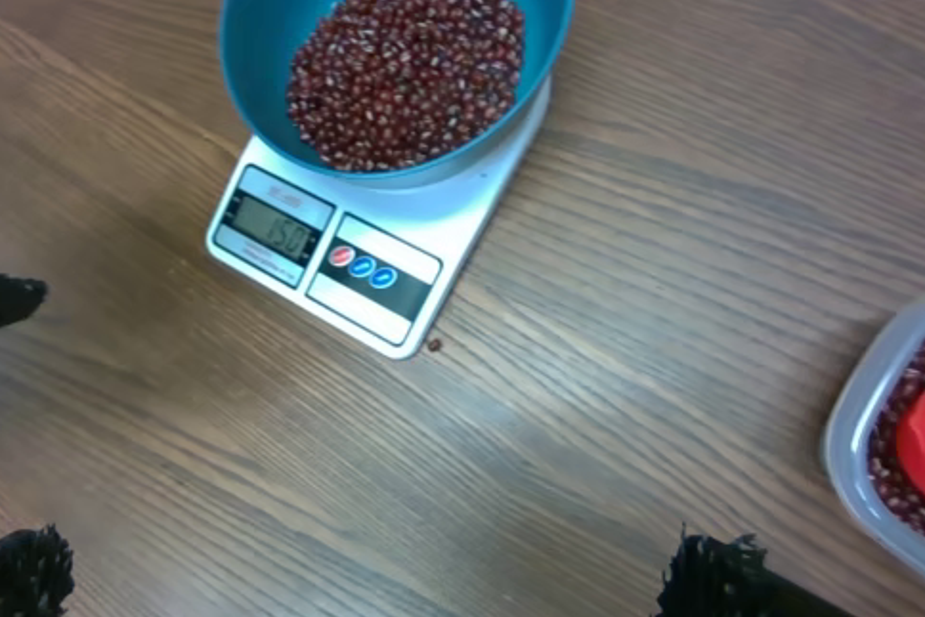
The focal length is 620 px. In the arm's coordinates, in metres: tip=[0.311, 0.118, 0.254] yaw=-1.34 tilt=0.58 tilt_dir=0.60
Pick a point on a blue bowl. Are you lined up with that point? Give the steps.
Blue bowl: at (272, 42)
Spot straight below the gripper: (483, 452)
Gap right in the picture ≈ -0.105 m
Gap up in the picture ≈ 0.223 m
Picture right, in the arm's axes = (cos(yaw), sin(yaw)) = (cos(-1.34), sin(-1.34)) = (0.229, -0.973)
Picture up, in the arm's axes = (-sin(yaw), cos(yaw)) = (0.973, 0.229)
Move = gap right × picture right + gap up × picture up = -0.105 × (0.229, -0.973) + 0.223 × (0.973, 0.229) = (0.193, 0.153) m
Target = tip + move = (0.311, 0.118) + (0.193, 0.153) = (0.504, 0.271) m
Distance to move = √(0.193² + 0.153²) = 0.246 m
Lined up (within 0.02 m)? 0.246 ≥ 0.02, so no
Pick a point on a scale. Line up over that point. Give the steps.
Scale: at (352, 247)
Spot straight below the gripper: (483, 452)
Gap right in the picture ≈ -0.072 m
Gap up in the picture ≈ 0.119 m
Picture right, in the arm's axes = (cos(yaw), sin(yaw)) = (cos(-1.34), sin(-1.34)) = (0.229, -0.973)
Picture up, in the arm's axes = (-sin(yaw), cos(yaw)) = (0.973, 0.229)
Move = gap right × picture right + gap up × picture up = -0.072 × (0.229, -0.973) + 0.119 × (0.973, 0.229) = (0.099, 0.097) m
Target = tip + move = (0.311, 0.118) + (0.099, 0.097) = (0.410, 0.215) m
Distance to move = √(0.099² + 0.097²) = 0.139 m
Lined up already (within 0.02 m)? 0.139 ≥ 0.02, so no
